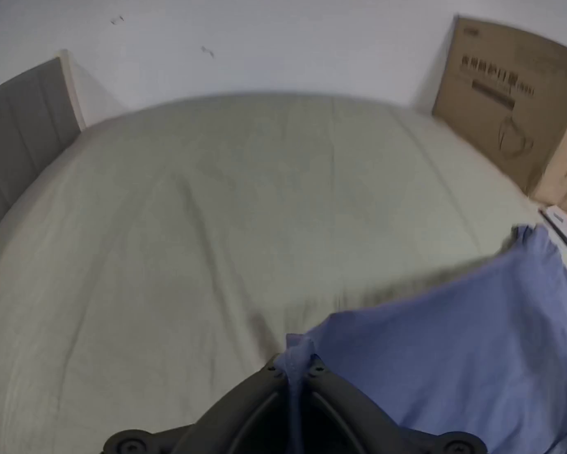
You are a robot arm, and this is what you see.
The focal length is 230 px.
[request] does point [411, 350] exceed 0.099 meters in distance from the camera
A: No B: Yes
[reply] B
[request] Camera-wise, point [236, 153] or point [298, 221], which is closer?
A: point [298, 221] B: point [236, 153]
[reply] A
[request] Which of these two is further from the camera: point [363, 324], point [437, 93]?
A: point [363, 324] B: point [437, 93]
[reply] B
[request] I'm wondering how far point [236, 153] is from point [152, 294].
A: 0.273 meters B: 1.318 meters C: 0.600 meters D: 2.893 meters
[reply] A
